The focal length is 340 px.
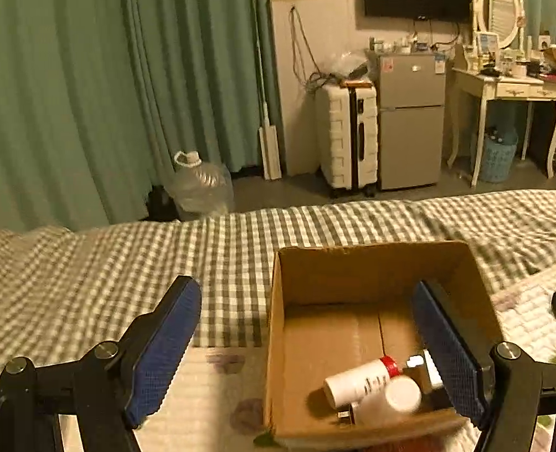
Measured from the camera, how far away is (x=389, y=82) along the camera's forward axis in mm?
1527

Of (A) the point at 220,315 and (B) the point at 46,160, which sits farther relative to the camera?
(B) the point at 46,160

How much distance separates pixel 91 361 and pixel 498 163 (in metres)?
2.120

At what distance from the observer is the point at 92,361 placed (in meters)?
0.073

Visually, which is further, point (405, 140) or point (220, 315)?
point (405, 140)

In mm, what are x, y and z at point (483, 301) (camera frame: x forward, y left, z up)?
(285, -199, -79)

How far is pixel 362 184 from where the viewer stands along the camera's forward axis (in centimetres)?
181.0

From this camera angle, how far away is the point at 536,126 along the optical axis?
5.842 ft

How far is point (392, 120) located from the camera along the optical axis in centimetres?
162.8

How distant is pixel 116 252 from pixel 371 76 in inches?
58.90

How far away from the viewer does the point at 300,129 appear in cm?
204.7

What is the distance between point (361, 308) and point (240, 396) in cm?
17.5

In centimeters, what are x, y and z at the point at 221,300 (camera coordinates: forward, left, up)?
(41.7, 7.1, -9.3)

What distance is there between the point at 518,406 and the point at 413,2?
2104 millimetres

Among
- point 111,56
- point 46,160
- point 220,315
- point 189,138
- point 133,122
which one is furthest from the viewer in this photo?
point 189,138

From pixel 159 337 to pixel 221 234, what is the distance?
0.446 metres

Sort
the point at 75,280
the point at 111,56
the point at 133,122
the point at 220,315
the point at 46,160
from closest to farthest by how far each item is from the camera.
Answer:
the point at 220,315 < the point at 75,280 < the point at 46,160 < the point at 111,56 < the point at 133,122

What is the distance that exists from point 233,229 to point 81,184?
3.559ft

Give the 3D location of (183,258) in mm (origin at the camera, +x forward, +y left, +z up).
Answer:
(492, 140, -49)

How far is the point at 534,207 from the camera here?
48.7 centimetres

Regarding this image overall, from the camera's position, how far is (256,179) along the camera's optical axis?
2224 millimetres

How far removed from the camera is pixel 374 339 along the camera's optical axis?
1.193 feet
